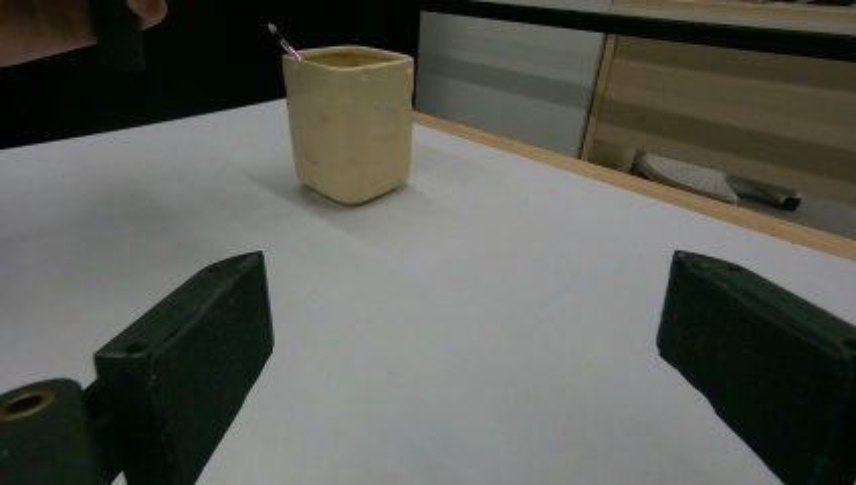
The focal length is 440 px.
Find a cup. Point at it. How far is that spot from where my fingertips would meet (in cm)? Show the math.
Where the fingertips would meet: at (461, 267), depth ≈ 11.2 cm
Cup: at (348, 122), depth ≈ 31.9 cm
Forward = object depth - fingertip depth = 31.9 - 11.2 = 20.7 cm
Right of the fingertips ≈ -6.6 cm
Down from the fingertips ≈ -9.4 cm
Distance = √(forward² + right² + down²) = √(20.7² + (-6.6)² + (-9.4)²) = 23.7 cm
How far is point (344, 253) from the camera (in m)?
0.302
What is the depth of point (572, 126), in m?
1.496
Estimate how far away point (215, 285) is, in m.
0.073
